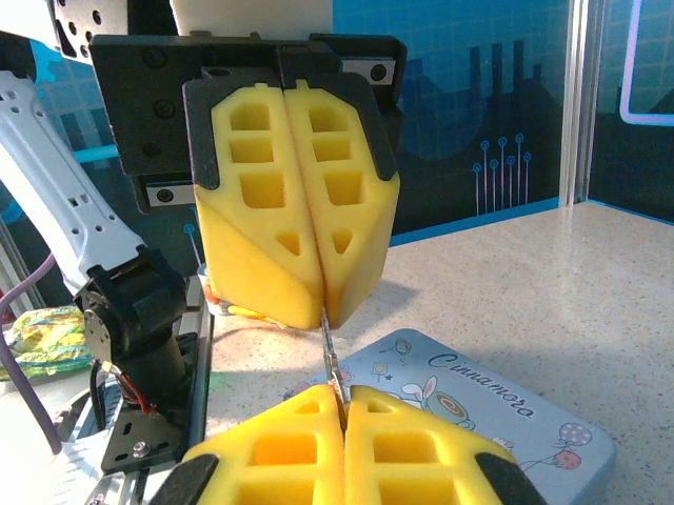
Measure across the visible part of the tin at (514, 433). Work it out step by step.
True size ≈ 17.6 cm
Opposite edges: (358, 350), (606, 483)
Size in pixels = √((606 − 358)² + (483 − 350)²) = 281 px
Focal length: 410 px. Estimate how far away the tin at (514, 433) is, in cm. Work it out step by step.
Distance from the camera = focal length × true size / size in pixels = 410 × 17.6 / 281 = 25.7 cm
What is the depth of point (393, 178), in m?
0.105
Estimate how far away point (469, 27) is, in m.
0.694
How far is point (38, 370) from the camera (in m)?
0.485
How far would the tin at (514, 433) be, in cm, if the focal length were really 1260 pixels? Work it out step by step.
Distance from the camera = focal length × true size / size in pixels = 1260 × 17.6 / 281 = 78.9 cm
